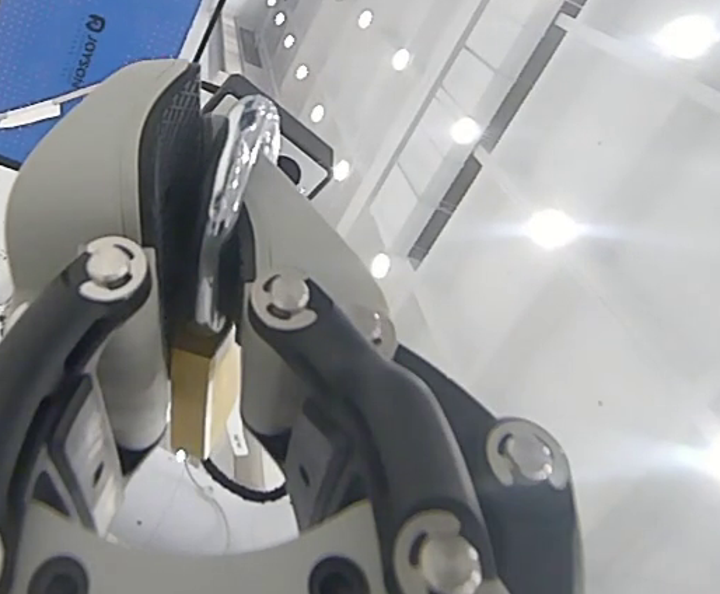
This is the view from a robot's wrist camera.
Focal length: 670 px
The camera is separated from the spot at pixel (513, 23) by nine hundred fifty-two centimetres.
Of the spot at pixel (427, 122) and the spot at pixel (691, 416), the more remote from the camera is the spot at pixel (427, 122).
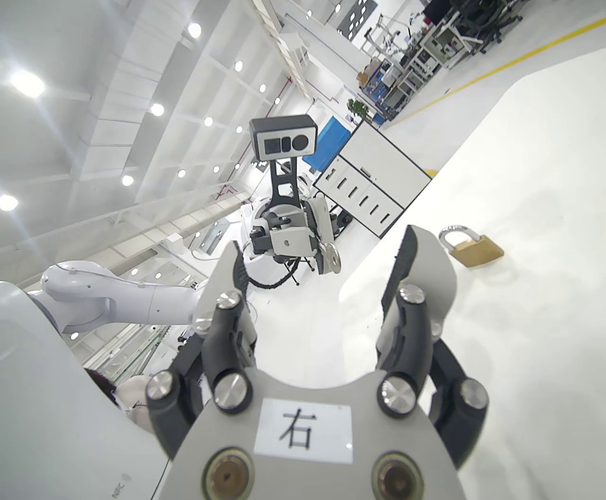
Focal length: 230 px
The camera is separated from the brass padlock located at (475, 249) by twenty-five centimetres.
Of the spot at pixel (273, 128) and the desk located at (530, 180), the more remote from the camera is the desk located at (530, 180).
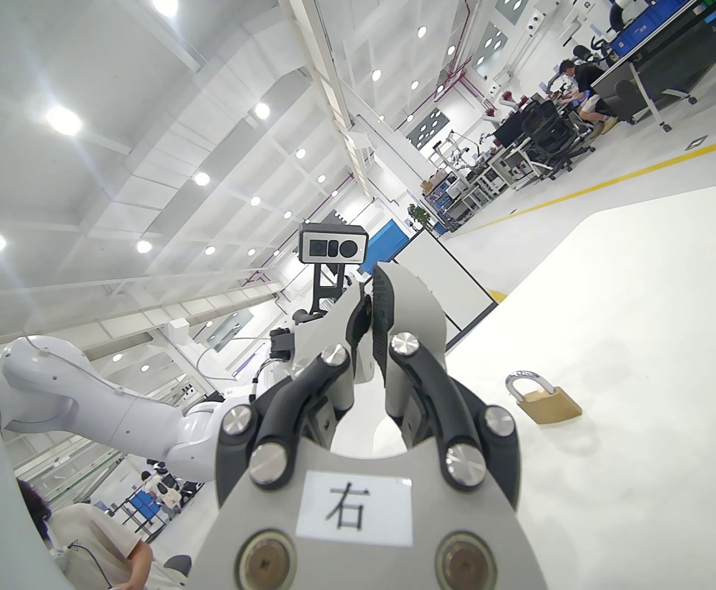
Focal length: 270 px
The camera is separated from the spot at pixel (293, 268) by six hundred seven centimetres.
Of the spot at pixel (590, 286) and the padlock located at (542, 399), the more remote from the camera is the spot at pixel (590, 286).
